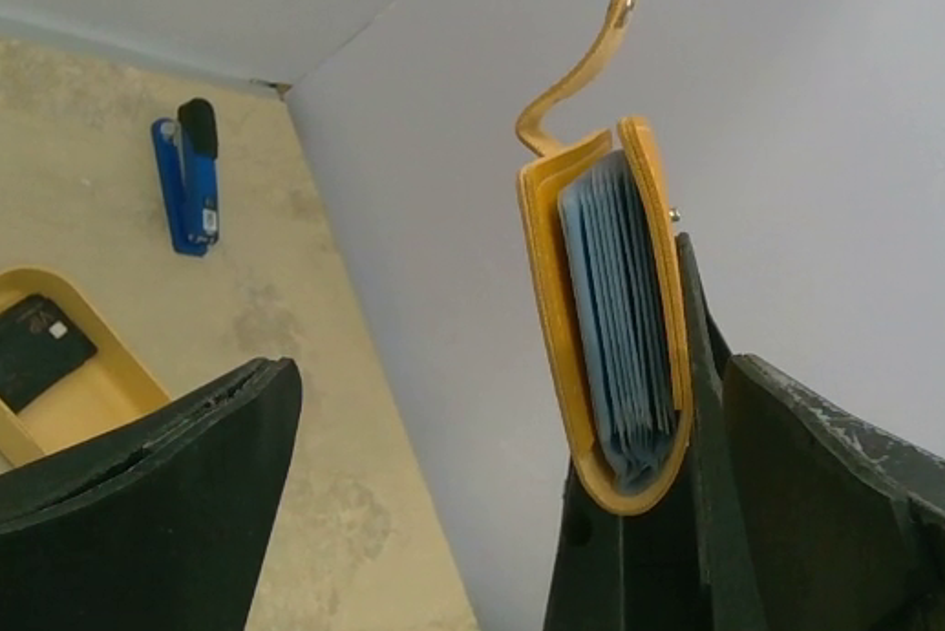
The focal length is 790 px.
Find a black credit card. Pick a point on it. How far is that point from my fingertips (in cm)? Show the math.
Where the fingertips would meet: at (507, 374), depth ≈ 14.8 cm
Black credit card: at (28, 344), depth ≈ 55.5 cm
Forward = object depth − fingertip depth = 55.5 − 14.8 = 40.7 cm
Right of the fingertips ≈ -36.4 cm
Down from the fingertips ≈ 4.9 cm
Distance = √(forward² + right² + down²) = √(40.7² + (-36.4)² + 4.9²) = 54.8 cm
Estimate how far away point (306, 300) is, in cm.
84.2
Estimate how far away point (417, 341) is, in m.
0.890
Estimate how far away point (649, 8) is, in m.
0.787
